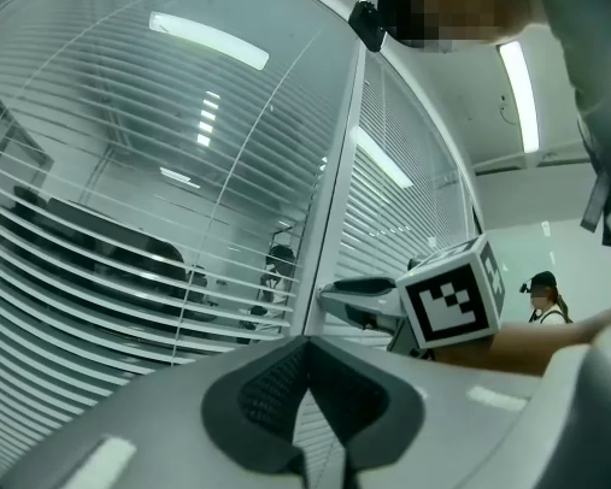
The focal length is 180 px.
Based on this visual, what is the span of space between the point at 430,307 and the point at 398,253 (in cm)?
36.8

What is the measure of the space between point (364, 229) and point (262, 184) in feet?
0.75

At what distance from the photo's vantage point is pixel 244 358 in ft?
0.23

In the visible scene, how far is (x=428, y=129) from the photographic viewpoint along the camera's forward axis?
84.7 cm

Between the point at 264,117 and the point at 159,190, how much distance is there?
0.672ft

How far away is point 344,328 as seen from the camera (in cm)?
32.0

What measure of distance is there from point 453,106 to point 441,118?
1.03 metres

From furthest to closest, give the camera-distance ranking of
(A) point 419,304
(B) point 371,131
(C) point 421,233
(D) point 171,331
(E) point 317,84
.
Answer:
(C) point 421,233
(B) point 371,131
(E) point 317,84
(D) point 171,331
(A) point 419,304

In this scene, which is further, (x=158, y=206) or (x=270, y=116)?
(x=270, y=116)

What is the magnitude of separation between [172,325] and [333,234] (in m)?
0.26

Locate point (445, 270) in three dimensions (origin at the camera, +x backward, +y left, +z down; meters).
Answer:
(-0.105, -0.096, 0.017)

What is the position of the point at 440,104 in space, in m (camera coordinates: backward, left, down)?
(-1.326, -1.361, -1.456)

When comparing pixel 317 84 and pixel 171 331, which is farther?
pixel 317 84

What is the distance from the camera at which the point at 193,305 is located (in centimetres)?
19.3

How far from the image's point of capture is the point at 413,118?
728 mm

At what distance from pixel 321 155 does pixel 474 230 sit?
1727 millimetres

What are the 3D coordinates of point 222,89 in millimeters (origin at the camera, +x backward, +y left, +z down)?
(-232, 136, -253)

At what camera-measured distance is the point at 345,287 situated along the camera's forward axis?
25.5 cm

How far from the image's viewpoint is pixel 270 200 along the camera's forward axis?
269 mm

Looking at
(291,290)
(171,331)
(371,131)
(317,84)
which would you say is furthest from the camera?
(371,131)

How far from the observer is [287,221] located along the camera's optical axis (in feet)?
0.92

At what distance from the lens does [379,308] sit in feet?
0.53
